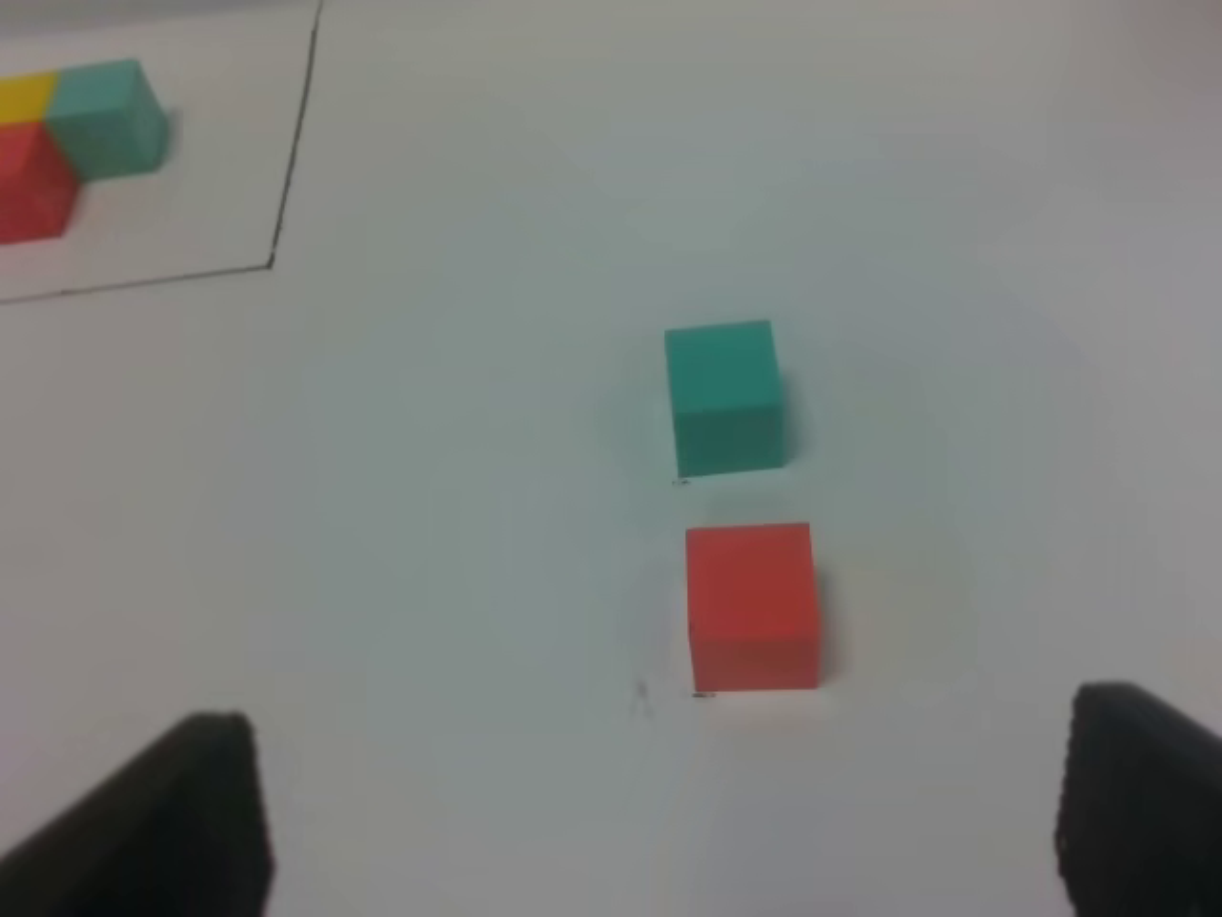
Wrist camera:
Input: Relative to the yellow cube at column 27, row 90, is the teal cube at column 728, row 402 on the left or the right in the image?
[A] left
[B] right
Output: B
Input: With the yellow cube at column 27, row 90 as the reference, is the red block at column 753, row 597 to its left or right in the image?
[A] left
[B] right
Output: B
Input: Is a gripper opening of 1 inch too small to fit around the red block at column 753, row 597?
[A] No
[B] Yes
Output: B
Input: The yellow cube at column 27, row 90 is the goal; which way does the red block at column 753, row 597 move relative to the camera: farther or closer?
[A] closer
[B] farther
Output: B
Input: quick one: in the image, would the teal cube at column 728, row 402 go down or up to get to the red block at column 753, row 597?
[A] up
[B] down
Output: B
